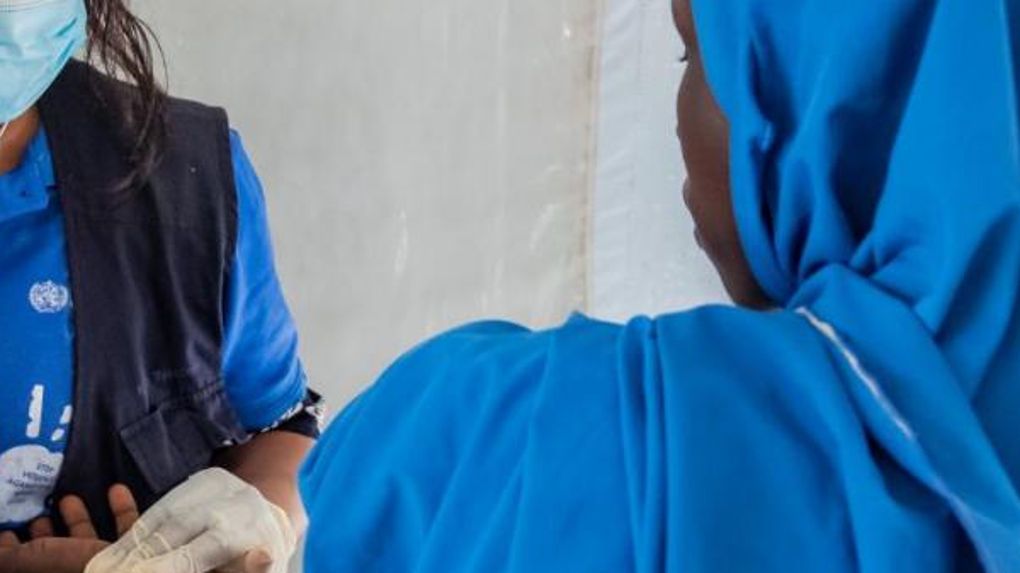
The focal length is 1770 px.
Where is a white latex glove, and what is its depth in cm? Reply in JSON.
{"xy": [198, 538], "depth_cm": 111.0}
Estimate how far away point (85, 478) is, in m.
1.234
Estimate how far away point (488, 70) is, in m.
1.583
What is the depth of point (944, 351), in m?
0.693
